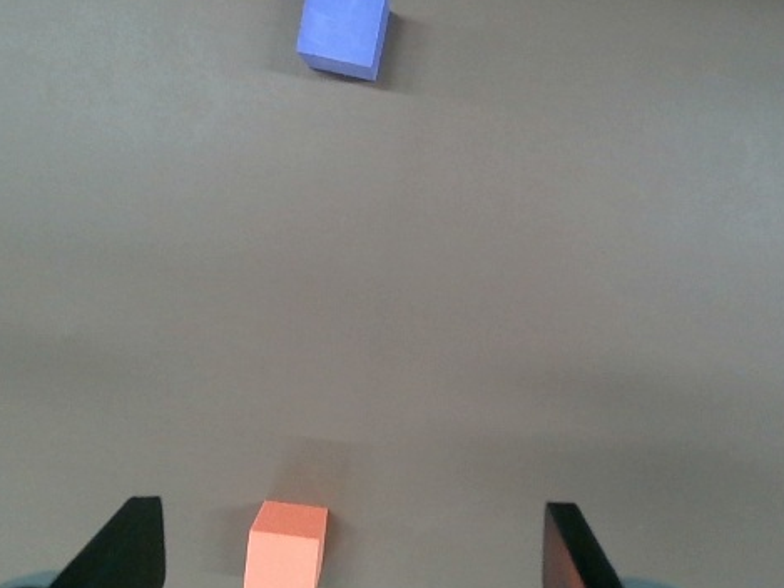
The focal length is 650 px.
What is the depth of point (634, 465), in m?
0.60
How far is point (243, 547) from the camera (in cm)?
61.1
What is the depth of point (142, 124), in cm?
56.1
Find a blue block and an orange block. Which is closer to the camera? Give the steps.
Blue block: at (343, 17), depth ≈ 49.4 cm
Orange block: at (285, 555), depth ≈ 55.2 cm
Comparison: 49.4 < 55.2
Closer to the camera: blue block
